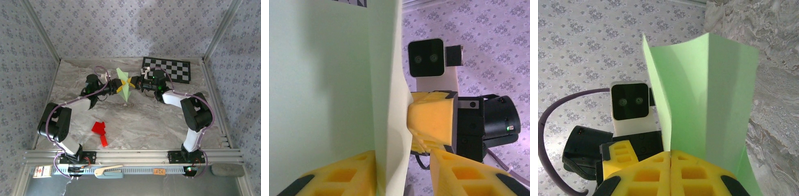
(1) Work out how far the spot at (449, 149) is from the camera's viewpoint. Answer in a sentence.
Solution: The distance from the camera to the spot at (449, 149) is 0.118 metres.
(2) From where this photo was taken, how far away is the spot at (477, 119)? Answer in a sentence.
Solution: The spot at (477, 119) is at a depth of 0.163 metres.
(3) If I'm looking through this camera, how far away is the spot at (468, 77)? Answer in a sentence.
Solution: By my estimate, the spot at (468, 77) is 0.659 metres from the camera.
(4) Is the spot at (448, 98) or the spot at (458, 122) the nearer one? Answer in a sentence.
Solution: Comparing how far the spot at (448, 98) and the spot at (458, 122) are from the camera, the nearer is the spot at (448, 98).
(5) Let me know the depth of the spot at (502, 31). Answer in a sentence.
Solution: The distance between the lens and the spot at (502, 31) is 0.613 metres.
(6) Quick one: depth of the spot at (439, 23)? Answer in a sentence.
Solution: The spot at (439, 23) has a depth from the camera of 0.670 metres.
